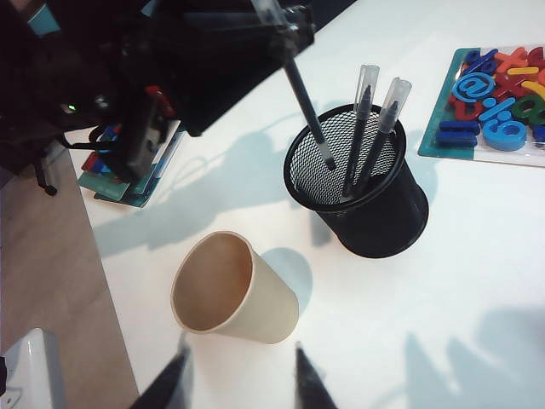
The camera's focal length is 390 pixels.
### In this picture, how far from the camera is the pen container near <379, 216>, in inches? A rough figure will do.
11 inches

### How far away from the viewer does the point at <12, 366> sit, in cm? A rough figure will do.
49 centimetres

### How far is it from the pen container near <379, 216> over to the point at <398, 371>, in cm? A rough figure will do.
11 centimetres

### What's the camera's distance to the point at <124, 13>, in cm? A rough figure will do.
21 centimetres

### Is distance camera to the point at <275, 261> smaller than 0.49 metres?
Yes

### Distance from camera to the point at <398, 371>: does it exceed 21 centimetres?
Yes

